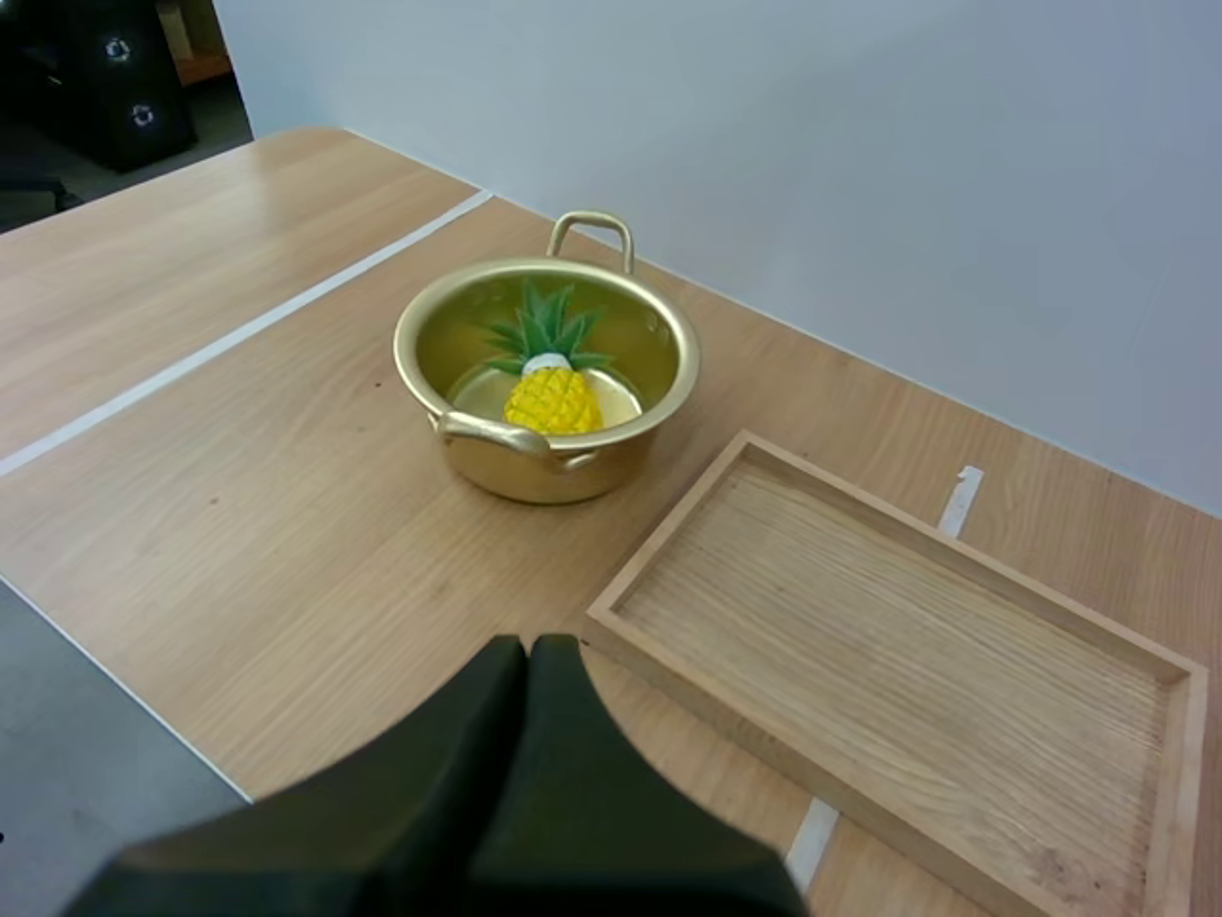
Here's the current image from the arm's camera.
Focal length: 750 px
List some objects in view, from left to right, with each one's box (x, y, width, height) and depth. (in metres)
- gold metal pot: [393, 212, 306, 292], 0.437 m
- yellow toy pineapple: [489, 283, 120, 153], 0.395 m
- wooden tray: [588, 434, 619, 483], 0.339 m

